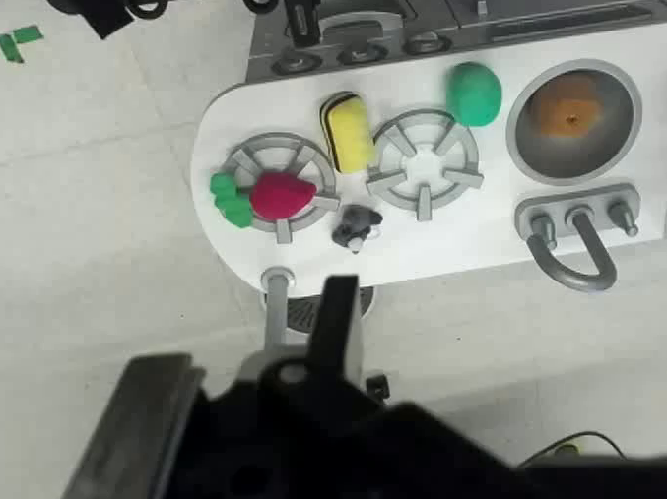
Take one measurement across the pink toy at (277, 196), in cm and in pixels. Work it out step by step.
Actual size: about 7.2 cm
Endpoints: (250, 196), (314, 196)
Size in the image = 314 - 250 = 64 px
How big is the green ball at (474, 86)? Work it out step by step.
Actual size: about 6.9 cm
Endpoints: (474, 63), (474, 126)
Size in the image = 126 - 63 = 63 px
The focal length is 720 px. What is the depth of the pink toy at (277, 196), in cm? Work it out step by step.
Depth = focal length * actual size / size in the image = 720 * 7.2 / 64 = 81.0 cm
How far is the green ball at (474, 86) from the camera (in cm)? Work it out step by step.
Depth = focal length * actual size / size in the image = 720 * 6.9 / 63 = 78.9 cm
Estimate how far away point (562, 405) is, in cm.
200.5
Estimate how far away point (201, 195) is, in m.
0.84
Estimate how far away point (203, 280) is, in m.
1.50
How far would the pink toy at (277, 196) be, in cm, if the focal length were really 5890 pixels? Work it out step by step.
Depth = focal length * actual size / size in the image = 5890 * 7.2 / 64 = 662.6 cm
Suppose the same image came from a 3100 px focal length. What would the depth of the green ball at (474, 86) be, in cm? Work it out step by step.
Depth = focal length * actual size / size in the image = 3100 * 6.9 / 63 = 339.5 cm
